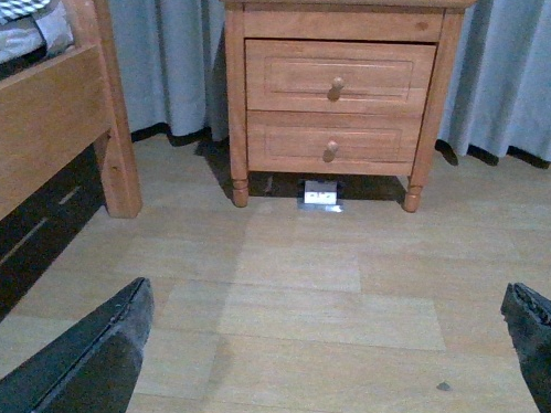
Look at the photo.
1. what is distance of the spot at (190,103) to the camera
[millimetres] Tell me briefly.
The spot at (190,103) sits 1218 millimetres from the camera.
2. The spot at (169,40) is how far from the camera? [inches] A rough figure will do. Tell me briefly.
Measured from the camera, the spot at (169,40) is 44 inches away.
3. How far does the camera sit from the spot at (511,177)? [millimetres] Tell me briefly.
From the lens, the spot at (511,177) is about 1229 millimetres away.
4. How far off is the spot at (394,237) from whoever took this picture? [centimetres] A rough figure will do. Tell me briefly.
The spot at (394,237) sits 99 centimetres from the camera.
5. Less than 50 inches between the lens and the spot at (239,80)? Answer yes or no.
yes
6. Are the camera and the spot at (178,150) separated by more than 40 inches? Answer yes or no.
yes
